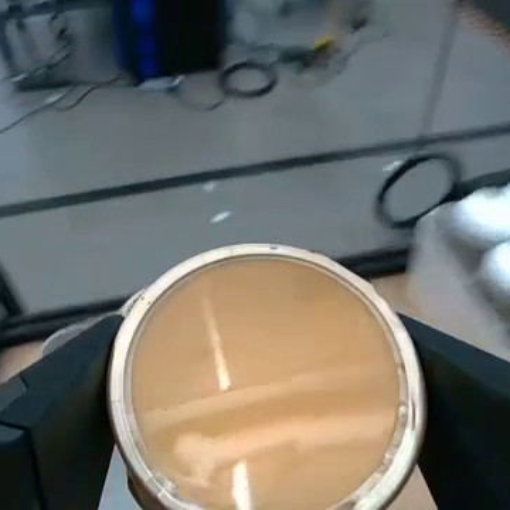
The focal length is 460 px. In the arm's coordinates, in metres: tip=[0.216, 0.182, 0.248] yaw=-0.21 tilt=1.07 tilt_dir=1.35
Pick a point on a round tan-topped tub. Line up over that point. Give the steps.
Round tan-topped tub: at (265, 374)
Spot straight below the gripper: (247, 339)
Gap right in the picture ~ 0.002 m
Gap up in the picture ~ -0.017 m
Picture right, in the arm's axes = (cos(yaw), sin(yaw)) = (cos(-0.21), sin(-0.21)) = (0.978, -0.208)
Picture up, in the arm's axes = (-sin(yaw), cos(yaw)) = (0.208, 0.978)
Move = gap right * picture right + gap up * picture up = 0.002 * (0.978, -0.208) + (-0.017) * (0.208, 0.978) = (-0.002, -0.017) m
Target = tip + move = (0.216, 0.182) + (-0.002, -0.017) = (0.214, 0.165) m
Distance to move = sqrt((-0.002)**2 + (-0.017)**2) = 0.017 m
Lined up before moving (within 0.02 m)? 0.017 < 0.02, so yes
